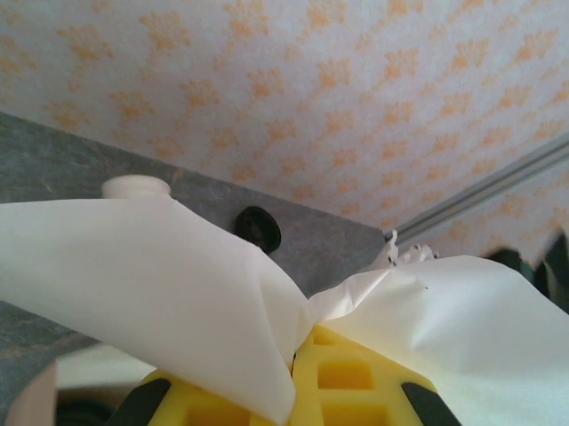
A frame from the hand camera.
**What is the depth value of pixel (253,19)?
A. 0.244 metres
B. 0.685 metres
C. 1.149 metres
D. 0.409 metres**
D.

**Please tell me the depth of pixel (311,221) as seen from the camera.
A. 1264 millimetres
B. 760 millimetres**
B.

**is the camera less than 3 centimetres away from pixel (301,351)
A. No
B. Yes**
A.

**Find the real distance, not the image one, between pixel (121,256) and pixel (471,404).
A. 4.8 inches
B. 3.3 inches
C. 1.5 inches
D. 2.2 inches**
B.

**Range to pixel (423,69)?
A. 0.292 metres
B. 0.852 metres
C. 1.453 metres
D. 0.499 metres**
D.

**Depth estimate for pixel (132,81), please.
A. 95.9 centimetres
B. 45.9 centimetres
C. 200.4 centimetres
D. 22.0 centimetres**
B.

